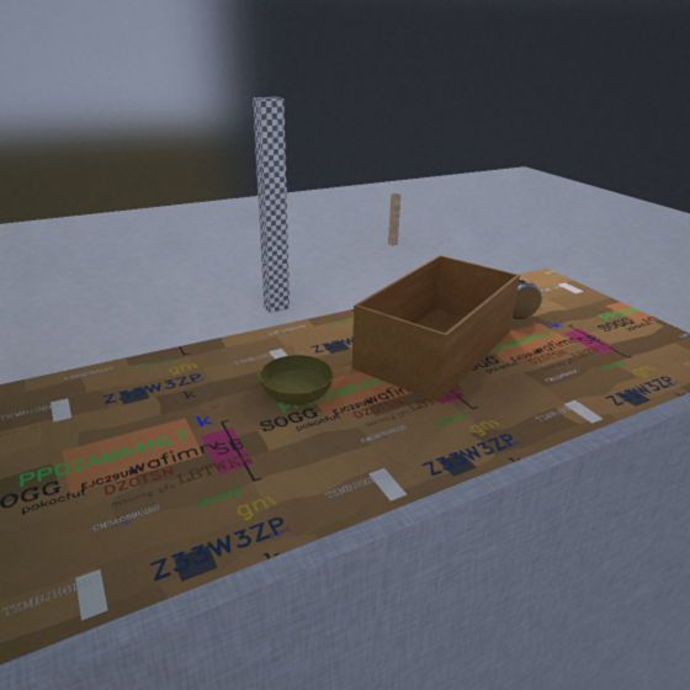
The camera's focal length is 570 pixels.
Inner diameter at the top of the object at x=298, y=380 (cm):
12.4
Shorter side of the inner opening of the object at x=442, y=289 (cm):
17.1
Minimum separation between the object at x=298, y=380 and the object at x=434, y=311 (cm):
5.6
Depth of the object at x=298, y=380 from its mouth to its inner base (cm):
2.6
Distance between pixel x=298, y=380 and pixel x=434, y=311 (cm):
40.9
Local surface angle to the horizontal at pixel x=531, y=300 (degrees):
90
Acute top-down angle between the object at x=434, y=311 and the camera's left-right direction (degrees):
54
